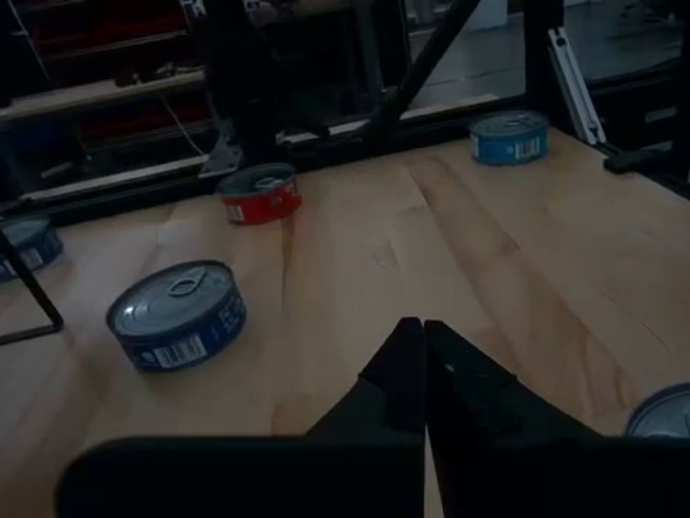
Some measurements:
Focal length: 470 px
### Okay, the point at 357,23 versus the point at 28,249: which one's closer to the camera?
The point at 28,249

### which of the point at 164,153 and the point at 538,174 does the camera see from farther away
The point at 164,153

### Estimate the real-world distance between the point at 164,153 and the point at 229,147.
Approx. 3050 mm

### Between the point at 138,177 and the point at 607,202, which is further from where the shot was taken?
The point at 138,177

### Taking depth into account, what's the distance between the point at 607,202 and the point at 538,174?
Approx. 86 mm

